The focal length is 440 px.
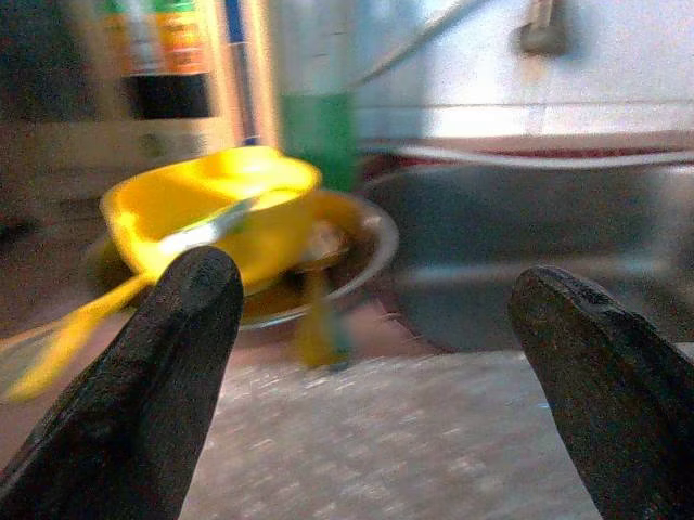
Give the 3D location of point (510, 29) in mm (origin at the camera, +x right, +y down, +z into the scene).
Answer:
(178, -254, 486)

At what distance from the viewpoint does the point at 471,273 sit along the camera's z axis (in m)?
0.518

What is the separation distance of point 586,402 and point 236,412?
0.388 ft

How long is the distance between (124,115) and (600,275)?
52.7 centimetres

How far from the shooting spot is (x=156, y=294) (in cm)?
7.7

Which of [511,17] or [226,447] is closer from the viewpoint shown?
[226,447]

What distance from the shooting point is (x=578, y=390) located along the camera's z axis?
8.0cm

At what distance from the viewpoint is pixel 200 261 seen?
0.290ft

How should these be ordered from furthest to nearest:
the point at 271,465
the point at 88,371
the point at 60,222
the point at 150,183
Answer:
1. the point at 60,222
2. the point at 150,183
3. the point at 271,465
4. the point at 88,371

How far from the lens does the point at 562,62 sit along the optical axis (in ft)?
1.661

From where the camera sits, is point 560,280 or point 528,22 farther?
point 528,22

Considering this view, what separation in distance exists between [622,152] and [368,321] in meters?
0.423

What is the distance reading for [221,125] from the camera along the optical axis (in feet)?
1.131

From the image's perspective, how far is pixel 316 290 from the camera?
22.0cm

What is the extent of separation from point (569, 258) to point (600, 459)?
1.658 feet

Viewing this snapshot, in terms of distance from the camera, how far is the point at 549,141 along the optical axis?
20.59 inches

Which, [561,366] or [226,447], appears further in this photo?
[226,447]

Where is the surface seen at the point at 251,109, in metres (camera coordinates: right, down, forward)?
(-0.078, -0.115, 0.341)

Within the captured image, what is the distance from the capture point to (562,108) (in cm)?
53.3

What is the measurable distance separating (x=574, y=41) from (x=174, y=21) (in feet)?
1.415

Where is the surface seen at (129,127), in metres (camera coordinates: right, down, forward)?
(-0.170, -0.100, 0.335)

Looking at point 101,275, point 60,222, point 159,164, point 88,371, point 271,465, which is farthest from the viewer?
point 159,164

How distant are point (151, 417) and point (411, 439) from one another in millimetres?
104
